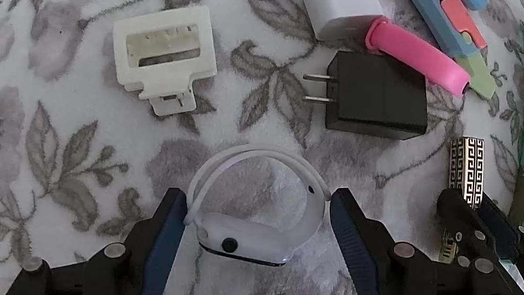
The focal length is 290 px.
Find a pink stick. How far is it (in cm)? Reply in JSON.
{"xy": [419, 54], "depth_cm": 12.7}
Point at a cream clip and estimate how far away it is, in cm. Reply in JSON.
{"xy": [162, 51], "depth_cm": 15.2}
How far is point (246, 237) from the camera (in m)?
0.116
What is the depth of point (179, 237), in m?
0.105
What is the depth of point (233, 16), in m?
0.167
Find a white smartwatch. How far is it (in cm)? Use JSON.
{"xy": [248, 242], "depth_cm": 11.5}
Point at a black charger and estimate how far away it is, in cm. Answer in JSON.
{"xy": [376, 96], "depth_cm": 13.7}
